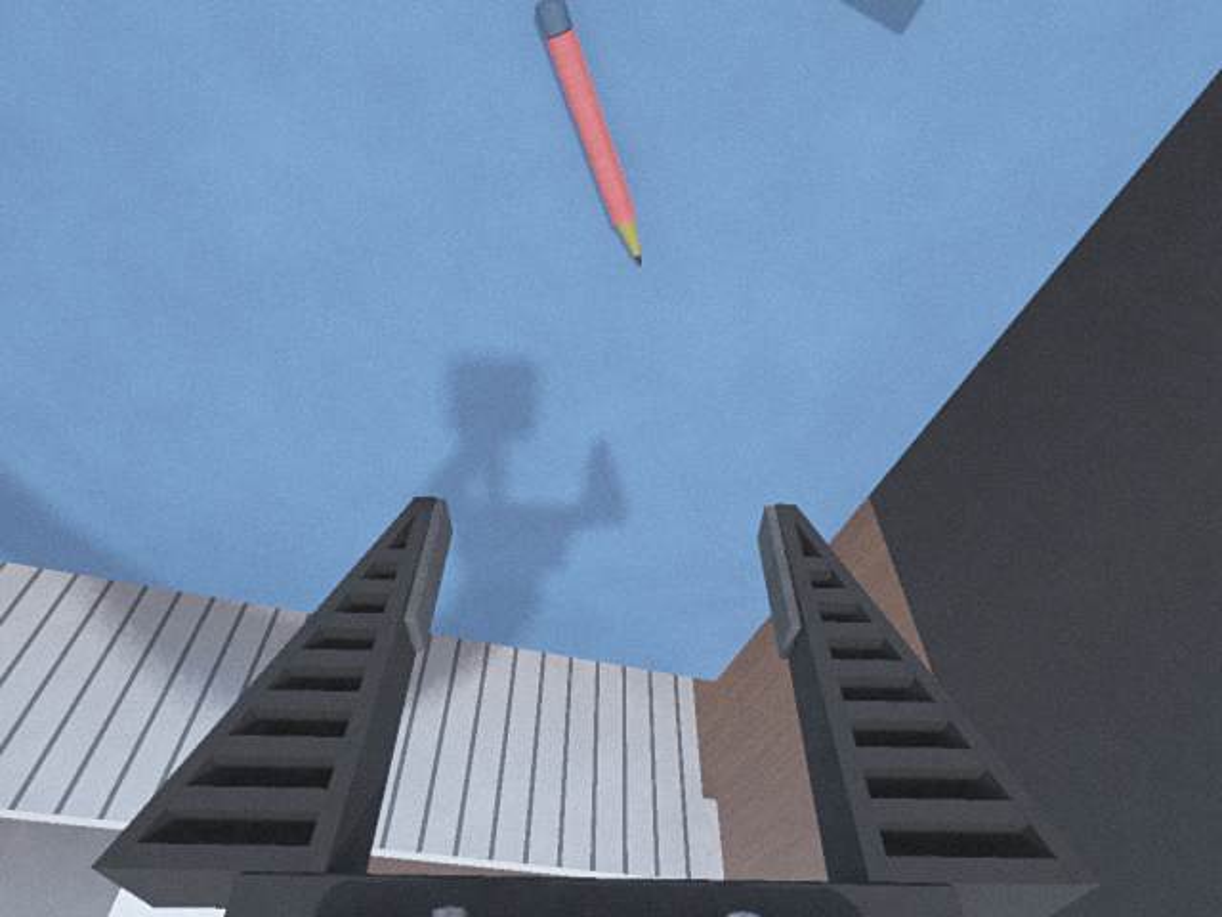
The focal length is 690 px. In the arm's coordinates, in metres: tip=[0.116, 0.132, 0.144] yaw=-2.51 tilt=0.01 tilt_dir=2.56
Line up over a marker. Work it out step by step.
Marker: at (589, 117)
Spot straight below the gripper: (612, 130)
Error right in the picture ≈ -0.010 m
Error up in the picture ≈ 0.010 m
Picture right, in the arm's axes = (cos(yaw), sin(yaw)) = (cos(-2.51), sin(-2.51)) = (-0.807, -0.590)
Picture up, in the arm's axes = (-sin(yaw), cos(yaw)) = (0.590, -0.807)
Move = error right × picture right + error up × picture up = -0.010 × (-0.807, -0.590) + 0.010 × (0.590, -0.807) = (0.014, -0.002) m
Goal = tip + move = (0.116, 0.132) + (0.014, -0.002) = (0.130, 0.130) m
Length of the move = √(0.014² + (-0.002)²) = 0.014 m
Lined up before the move (within 0.02 m)? 0.014 < 0.02, so yes
